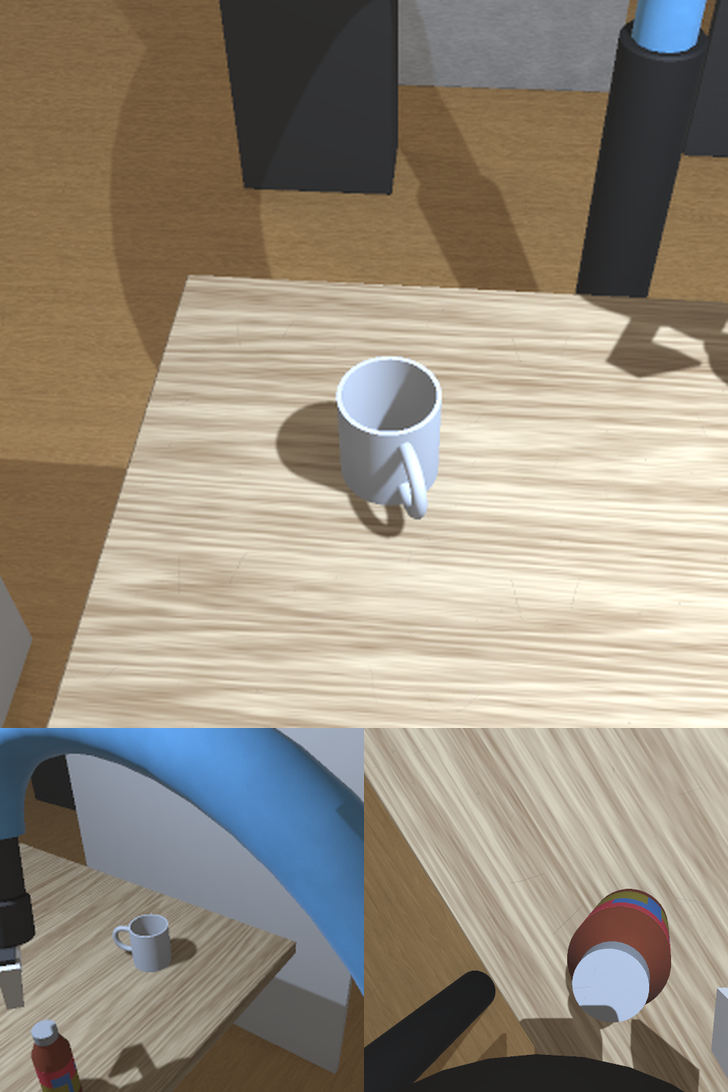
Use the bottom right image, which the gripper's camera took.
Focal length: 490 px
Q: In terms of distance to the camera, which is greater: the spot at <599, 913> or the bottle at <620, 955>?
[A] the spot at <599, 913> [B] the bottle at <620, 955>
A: [A] the spot at <599, 913>
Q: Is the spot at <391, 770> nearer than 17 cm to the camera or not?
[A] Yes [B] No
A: [B] No
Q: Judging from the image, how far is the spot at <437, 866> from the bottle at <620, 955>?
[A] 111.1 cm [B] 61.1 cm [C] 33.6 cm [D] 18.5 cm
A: [D] 18.5 cm
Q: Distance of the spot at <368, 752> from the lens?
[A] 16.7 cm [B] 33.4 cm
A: [B] 33.4 cm
